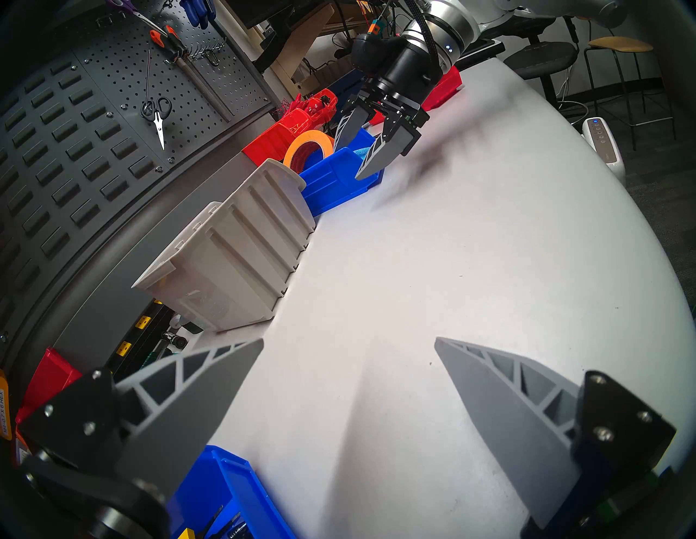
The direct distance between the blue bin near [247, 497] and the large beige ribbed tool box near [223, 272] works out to 7.8 in.
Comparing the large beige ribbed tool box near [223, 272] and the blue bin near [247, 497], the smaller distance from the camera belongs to the blue bin.
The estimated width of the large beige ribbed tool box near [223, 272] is 9.2 in.
